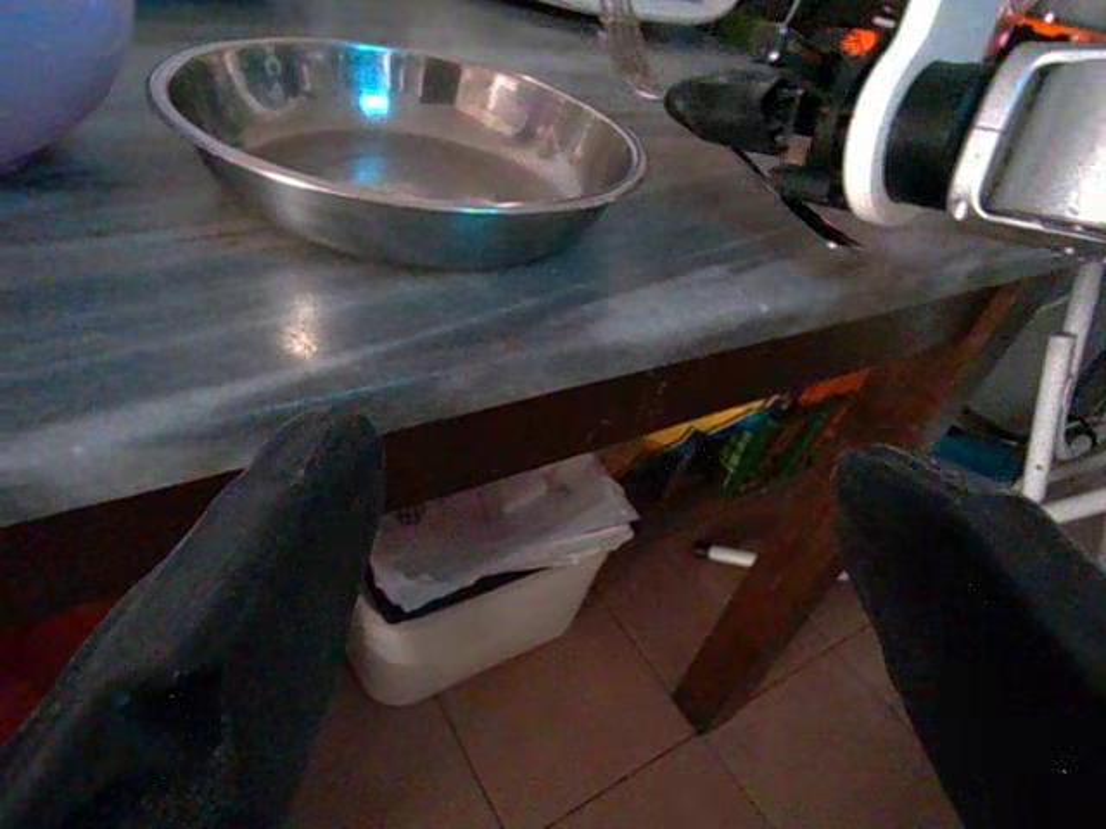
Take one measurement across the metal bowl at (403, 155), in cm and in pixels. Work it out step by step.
Real span ≈ 13.8 cm
Opposite edges: (156, 109), (620, 196)
Span in the image = √((620 - 156)² + (196 - 109)²) = 472 px
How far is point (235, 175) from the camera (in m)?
0.198
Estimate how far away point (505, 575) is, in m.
0.744
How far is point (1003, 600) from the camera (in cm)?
6.7
